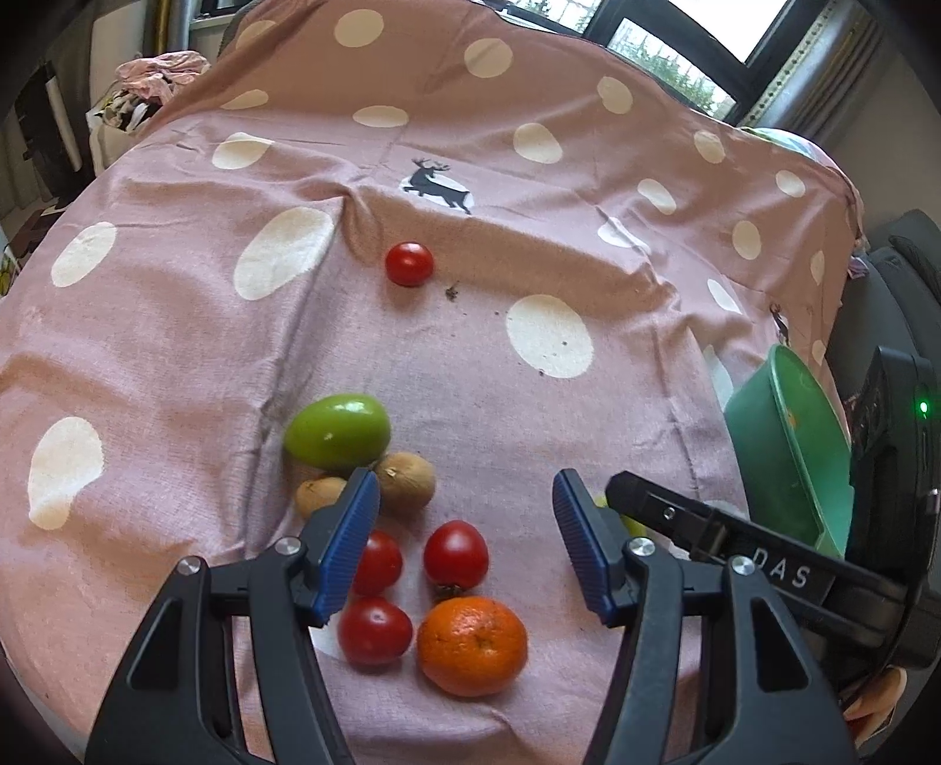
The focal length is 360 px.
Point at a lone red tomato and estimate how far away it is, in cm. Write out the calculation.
Pixel: (409, 263)
Edges: (384, 265), (434, 265)
Size in the image = 434 - 384 = 50 px
Real size ≈ 3.1 cm
Distance from the camera = focal length × real size / size in the image = 360 × 3.1 / 50 = 22.3 cm
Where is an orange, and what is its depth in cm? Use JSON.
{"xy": [472, 645], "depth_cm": 9.9}
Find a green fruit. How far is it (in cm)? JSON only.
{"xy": [339, 428], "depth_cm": 13.4}
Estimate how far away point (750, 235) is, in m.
0.435
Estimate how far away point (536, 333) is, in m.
0.236
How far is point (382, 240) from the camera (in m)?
0.217
